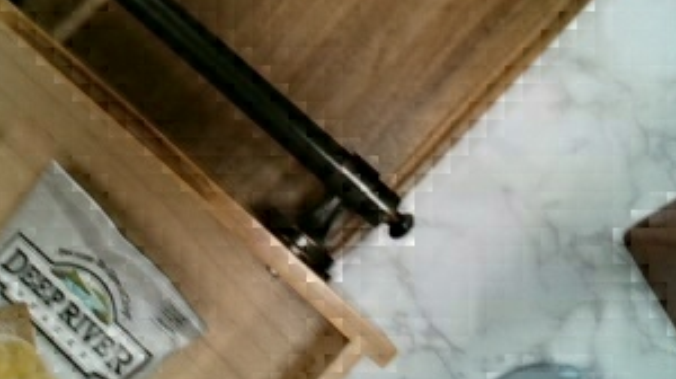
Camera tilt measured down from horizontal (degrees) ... 86 deg
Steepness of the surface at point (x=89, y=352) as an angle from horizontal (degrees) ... 9 deg
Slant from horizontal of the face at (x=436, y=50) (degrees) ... 1 deg
